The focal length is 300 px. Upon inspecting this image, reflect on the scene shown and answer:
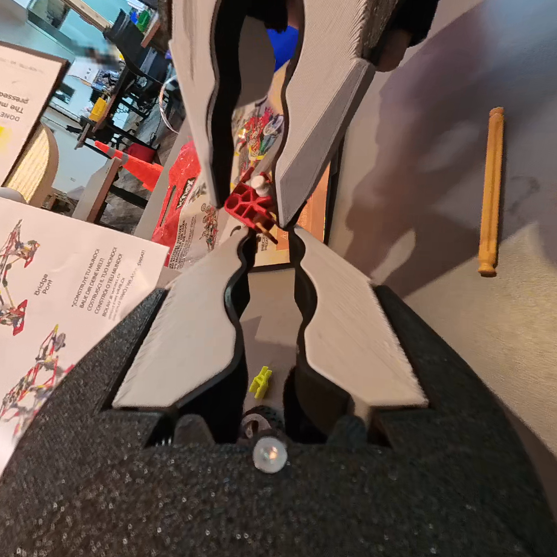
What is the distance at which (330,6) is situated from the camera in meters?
0.081

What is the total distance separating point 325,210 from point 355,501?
0.595 ft

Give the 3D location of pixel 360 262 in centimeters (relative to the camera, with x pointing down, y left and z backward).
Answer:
(-1.0, -4.9, -18.4)

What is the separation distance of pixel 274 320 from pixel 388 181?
120 millimetres

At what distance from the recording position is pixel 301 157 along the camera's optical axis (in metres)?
0.104

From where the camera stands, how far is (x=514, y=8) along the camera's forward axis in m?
0.163

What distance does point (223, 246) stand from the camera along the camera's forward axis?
4.48 inches

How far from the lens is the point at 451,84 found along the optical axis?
17.7 cm

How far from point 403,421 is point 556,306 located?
97mm

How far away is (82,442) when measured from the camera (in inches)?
2.30

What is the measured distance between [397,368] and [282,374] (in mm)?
136

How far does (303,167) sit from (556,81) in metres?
0.135

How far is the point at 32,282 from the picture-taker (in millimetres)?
133

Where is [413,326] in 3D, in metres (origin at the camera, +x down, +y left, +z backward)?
(0.012, -0.036, -0.082)

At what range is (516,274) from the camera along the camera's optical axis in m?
0.127

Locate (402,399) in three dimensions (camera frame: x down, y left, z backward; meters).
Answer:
(0.025, -0.026, -0.066)

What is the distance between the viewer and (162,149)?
377.4 centimetres
